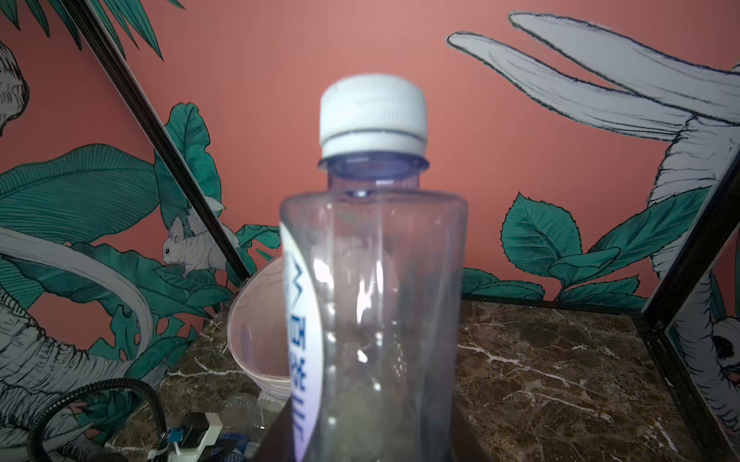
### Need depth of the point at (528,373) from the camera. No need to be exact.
20 in.

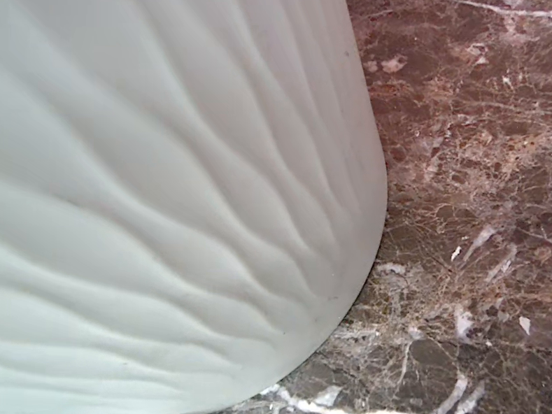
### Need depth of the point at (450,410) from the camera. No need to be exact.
8 in.

